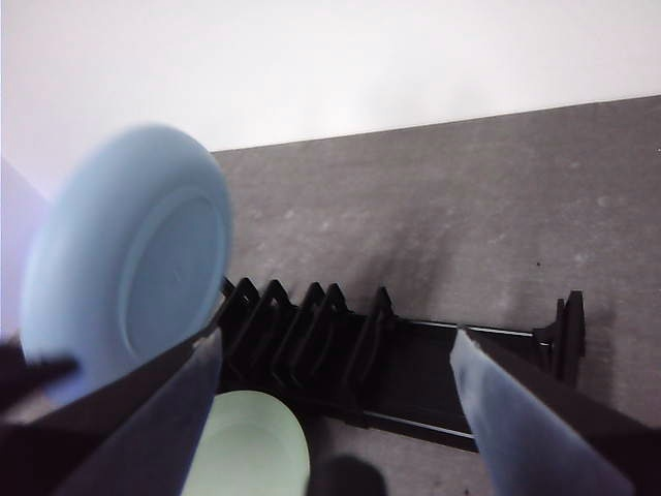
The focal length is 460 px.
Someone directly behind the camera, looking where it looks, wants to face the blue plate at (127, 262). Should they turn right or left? left
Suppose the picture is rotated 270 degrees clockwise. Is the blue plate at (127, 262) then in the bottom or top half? bottom
